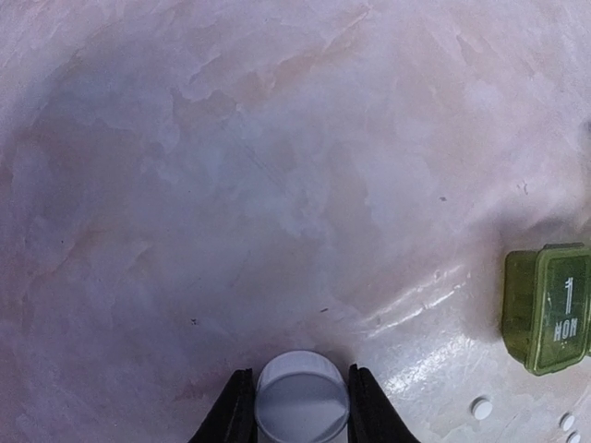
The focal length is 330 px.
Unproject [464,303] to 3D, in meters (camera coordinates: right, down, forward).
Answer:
(0.057, 0.028, 0.099)

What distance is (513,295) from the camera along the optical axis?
3.56 inches

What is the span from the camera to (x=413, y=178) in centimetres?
10.1

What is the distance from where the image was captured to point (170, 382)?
9.7 centimetres

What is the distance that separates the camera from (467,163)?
101mm

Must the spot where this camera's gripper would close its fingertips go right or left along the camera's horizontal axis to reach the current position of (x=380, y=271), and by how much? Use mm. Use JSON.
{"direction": "right", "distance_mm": 25}

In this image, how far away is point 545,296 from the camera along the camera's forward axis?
0.08 meters

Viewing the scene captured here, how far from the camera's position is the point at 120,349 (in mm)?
98

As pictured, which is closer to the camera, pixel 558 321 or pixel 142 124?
pixel 558 321

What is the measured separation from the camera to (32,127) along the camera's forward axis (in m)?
0.10

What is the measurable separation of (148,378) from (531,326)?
12.7cm

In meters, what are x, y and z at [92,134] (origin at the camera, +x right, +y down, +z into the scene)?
(-0.075, -0.032, 0.101)

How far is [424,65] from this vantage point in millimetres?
103

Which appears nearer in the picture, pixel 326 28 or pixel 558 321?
pixel 558 321

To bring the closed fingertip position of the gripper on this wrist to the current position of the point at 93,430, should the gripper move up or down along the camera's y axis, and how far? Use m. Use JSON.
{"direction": "down", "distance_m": 0.034}

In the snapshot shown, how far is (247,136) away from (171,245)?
0.04 m

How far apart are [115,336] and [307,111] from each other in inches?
3.99

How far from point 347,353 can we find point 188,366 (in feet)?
0.17

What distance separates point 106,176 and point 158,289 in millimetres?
44

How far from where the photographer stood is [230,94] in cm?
10.2

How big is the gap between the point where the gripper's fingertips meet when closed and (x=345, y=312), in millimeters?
27

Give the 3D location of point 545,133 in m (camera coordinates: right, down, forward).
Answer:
(0.101, -0.036, 0.102)

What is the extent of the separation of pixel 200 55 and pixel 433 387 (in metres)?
0.14

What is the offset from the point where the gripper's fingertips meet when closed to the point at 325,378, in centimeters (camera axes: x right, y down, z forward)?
(0.7, -0.7, -1.1)
